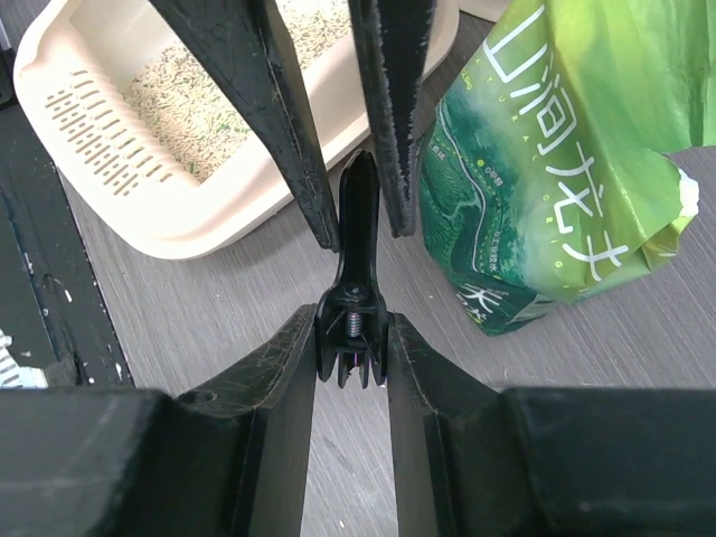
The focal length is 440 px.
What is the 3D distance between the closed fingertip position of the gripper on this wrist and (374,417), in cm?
27.4

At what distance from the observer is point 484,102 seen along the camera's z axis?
0.895 feet

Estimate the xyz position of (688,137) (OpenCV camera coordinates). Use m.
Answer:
(0.177, -0.070, 0.233)

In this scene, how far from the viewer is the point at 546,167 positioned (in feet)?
0.857

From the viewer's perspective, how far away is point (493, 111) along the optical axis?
0.273 metres

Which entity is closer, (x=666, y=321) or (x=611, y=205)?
(x=611, y=205)

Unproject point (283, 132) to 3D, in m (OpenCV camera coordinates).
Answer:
(-0.018, -0.032, 0.103)

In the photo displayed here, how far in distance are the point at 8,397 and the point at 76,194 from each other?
0.508m

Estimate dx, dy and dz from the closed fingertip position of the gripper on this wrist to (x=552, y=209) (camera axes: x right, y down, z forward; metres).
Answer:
(0.116, -0.052, 0.107)

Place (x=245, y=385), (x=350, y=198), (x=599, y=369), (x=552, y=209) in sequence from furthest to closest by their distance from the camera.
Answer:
(x=599, y=369)
(x=552, y=209)
(x=350, y=198)
(x=245, y=385)

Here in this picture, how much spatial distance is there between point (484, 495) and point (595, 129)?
22.3 centimetres

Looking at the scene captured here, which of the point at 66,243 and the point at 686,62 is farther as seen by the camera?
the point at 66,243

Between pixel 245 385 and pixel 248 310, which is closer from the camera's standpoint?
pixel 245 385

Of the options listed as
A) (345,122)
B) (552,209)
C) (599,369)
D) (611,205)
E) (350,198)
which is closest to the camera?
(350,198)

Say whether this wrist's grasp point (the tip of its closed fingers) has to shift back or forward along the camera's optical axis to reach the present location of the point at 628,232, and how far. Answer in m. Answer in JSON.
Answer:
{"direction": "forward", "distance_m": 0.061}

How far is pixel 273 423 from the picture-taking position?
0.226 ft

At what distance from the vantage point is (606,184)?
21.5 cm

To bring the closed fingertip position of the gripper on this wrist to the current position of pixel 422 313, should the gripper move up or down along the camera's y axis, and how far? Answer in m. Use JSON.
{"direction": "down", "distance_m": 0.025}

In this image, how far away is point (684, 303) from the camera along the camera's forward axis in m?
0.394

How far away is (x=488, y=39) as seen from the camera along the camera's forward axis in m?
0.262

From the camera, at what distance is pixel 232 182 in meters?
0.333

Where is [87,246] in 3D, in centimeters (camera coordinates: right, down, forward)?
(-27.8, -2.2, 44.4)

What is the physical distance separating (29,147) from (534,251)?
517mm

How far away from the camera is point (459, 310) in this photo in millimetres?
408

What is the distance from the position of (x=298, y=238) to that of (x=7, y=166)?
1.075ft

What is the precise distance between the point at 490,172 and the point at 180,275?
308mm

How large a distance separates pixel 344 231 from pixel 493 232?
0.581ft
